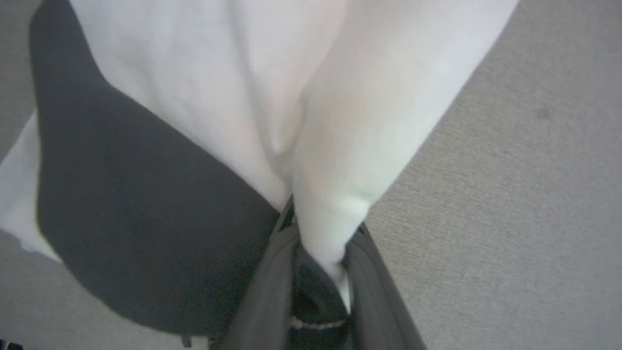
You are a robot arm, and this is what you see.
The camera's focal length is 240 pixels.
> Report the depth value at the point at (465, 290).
Depth: 141 mm.
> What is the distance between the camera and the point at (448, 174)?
Maybe 144 mm.
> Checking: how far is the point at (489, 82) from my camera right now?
It's 145 mm away.
